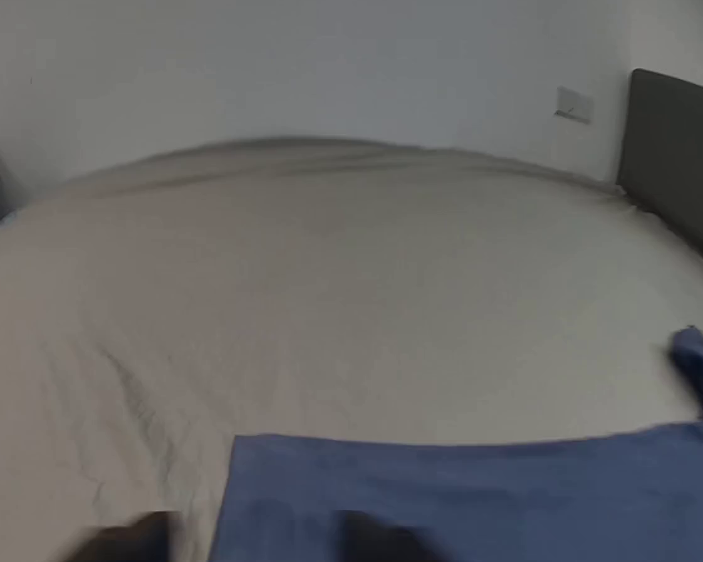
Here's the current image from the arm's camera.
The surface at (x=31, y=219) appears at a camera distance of 22.9 inches.
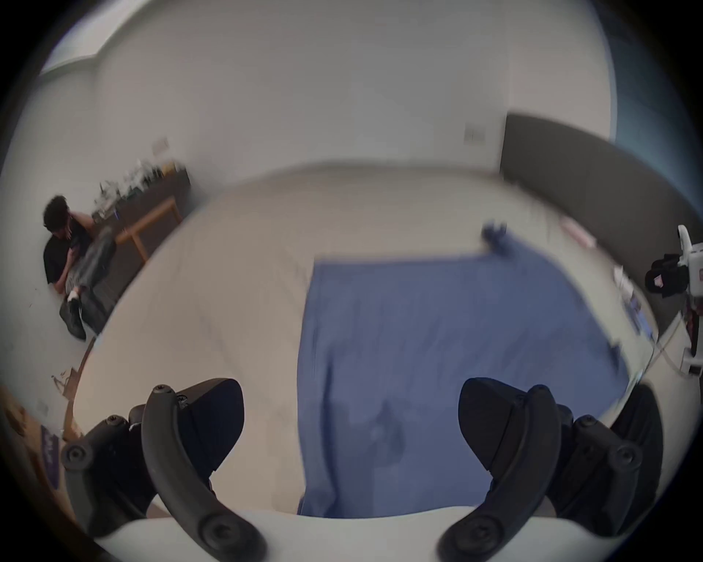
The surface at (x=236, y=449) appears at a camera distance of 7.6 inches.
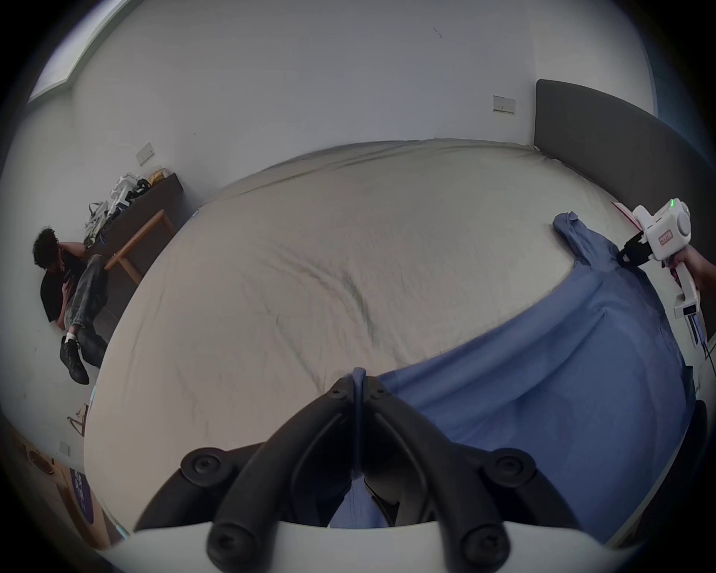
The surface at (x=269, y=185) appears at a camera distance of 29.1 inches.
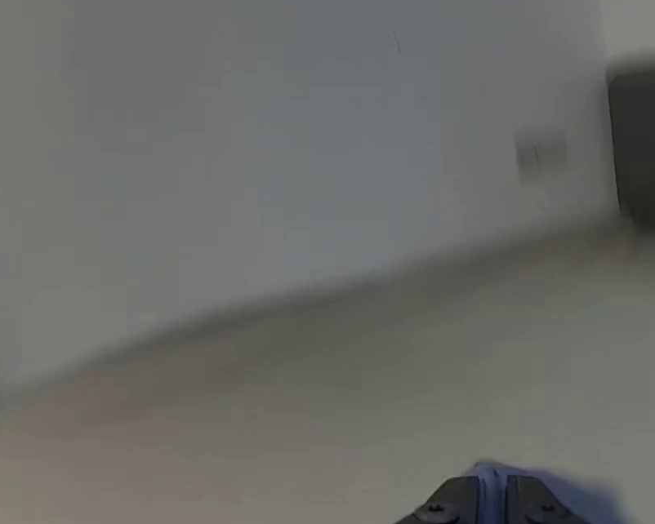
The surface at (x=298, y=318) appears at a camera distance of 44.0 inches.
